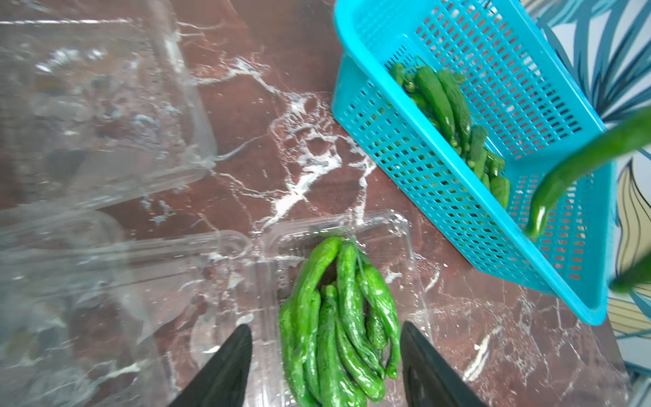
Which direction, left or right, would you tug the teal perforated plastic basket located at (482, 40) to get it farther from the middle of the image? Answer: right
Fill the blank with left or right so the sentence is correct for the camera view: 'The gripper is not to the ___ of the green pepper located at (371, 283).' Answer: right
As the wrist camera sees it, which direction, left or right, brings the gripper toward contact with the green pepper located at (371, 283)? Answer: right
